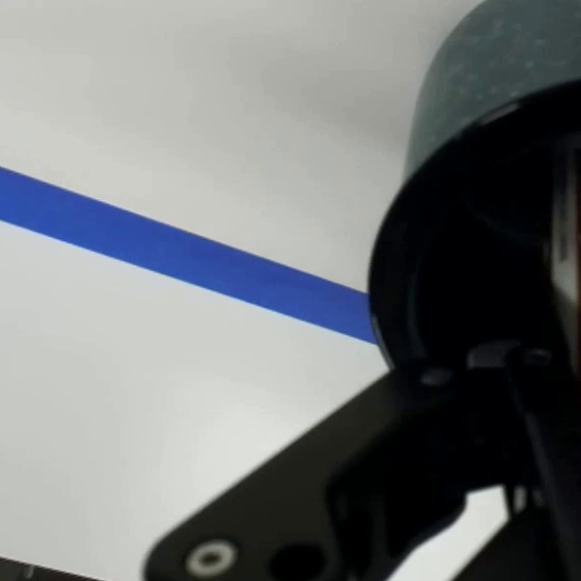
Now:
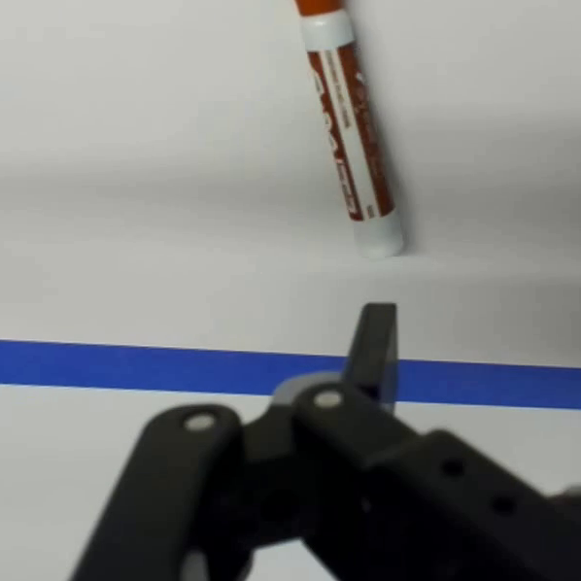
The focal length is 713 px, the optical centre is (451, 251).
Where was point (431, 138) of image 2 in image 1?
out of view
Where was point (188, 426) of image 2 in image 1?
on the gripper
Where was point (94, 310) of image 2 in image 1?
out of view
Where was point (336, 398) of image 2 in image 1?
on the gripper
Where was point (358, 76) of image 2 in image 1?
out of view
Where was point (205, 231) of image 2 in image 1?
out of view
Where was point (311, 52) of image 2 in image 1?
out of view
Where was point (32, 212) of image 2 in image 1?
out of view
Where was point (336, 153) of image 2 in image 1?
out of view
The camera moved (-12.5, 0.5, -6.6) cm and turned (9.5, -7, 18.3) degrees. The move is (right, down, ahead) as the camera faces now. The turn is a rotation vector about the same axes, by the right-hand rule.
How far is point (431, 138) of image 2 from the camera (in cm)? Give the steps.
In image 1: out of view, so can't triangulate
Estimated depth ≈ 26.9 cm
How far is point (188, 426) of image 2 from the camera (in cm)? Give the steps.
In image 1: it moves with the camera, so can't triangulate
Estimated depth ≈ 10.5 cm
